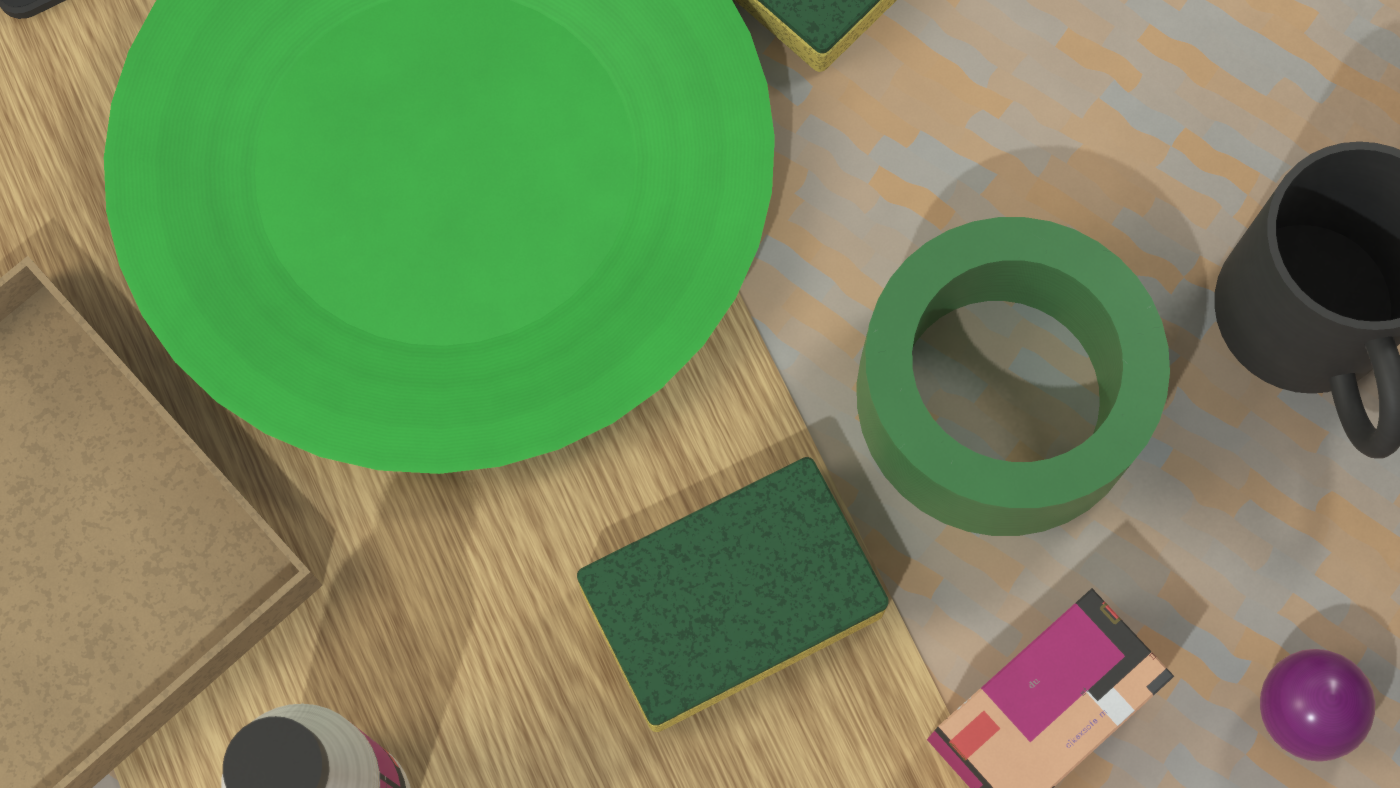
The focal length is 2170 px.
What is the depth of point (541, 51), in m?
0.862
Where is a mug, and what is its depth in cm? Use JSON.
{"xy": [1338, 272], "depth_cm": 83.8}
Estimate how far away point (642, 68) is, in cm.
85.6
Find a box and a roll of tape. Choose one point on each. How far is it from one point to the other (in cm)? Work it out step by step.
Box: pixel (1052, 701), depth ≈ 75.4 cm
Roll of tape: pixel (1051, 287), depth ≈ 81.1 cm
Difference across the image ≈ 14.7 cm
Depth difference = 81.1 - 75.4 = 5.7 cm
Total distance = sqrt(difference across the image^2 + depth difference^2) = sqrt(14.7^2 + 5.7^2) = 15.8 cm
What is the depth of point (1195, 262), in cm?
84.3
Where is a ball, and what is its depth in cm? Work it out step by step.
Position in the image: (1317, 705)
Edges: (1260, 705), (1374, 705)
Span in pixels = 1374 - 1260 = 114 px
True span ≈ 3.9 cm
Distance = focal length * true span / span in pixels = 2170 * 3.9 / 114 = 74.2 cm
